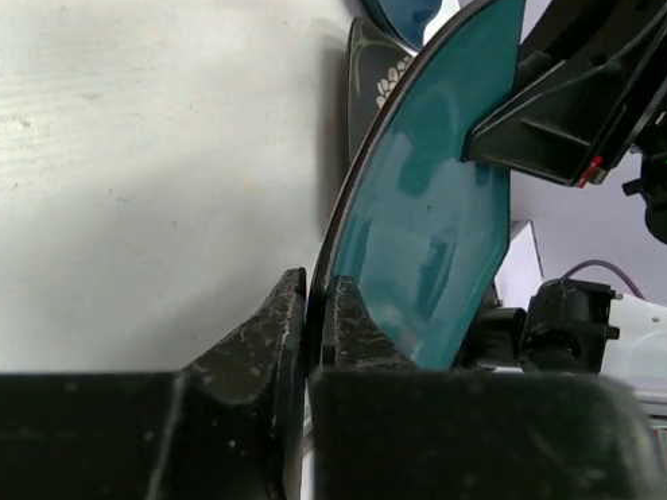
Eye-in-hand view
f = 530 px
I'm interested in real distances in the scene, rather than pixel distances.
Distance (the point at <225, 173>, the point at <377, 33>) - 8.0 inches.
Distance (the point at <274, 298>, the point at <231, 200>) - 8.7 inches.
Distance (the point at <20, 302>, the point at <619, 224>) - 28.5 inches.
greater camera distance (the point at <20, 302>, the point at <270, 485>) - The point at <20, 302>.
